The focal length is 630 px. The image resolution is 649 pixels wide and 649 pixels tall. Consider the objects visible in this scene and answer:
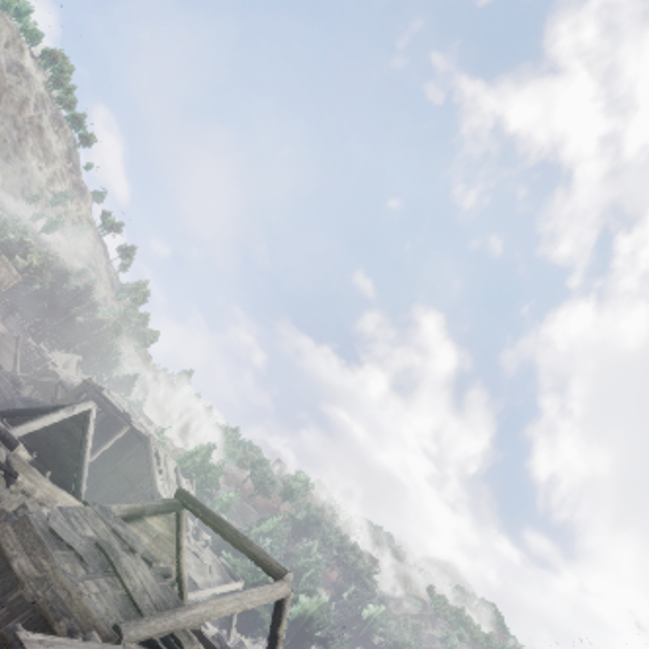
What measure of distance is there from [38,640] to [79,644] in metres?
0.96

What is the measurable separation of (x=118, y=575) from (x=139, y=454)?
111 ft

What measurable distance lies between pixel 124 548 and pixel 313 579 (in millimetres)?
61354

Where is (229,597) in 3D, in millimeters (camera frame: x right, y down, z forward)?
(-2188, 6545, 15052)

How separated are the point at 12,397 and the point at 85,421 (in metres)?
24.1

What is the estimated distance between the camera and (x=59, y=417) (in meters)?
28.2

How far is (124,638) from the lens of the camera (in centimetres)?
1266

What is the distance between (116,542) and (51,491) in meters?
10.9

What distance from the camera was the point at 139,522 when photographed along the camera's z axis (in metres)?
18.7

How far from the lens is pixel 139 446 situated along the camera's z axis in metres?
47.5

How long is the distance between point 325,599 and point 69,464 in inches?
1166

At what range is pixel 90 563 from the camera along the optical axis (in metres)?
14.7

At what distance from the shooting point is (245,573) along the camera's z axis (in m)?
47.6

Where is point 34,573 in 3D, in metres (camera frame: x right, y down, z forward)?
(-6.18, 5.42, 14.04)

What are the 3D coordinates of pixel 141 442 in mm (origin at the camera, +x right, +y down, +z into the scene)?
(-13274, 8908, 47637)

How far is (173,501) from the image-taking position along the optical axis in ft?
63.8

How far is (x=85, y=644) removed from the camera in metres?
11.6

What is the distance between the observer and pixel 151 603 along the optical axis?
14269 millimetres
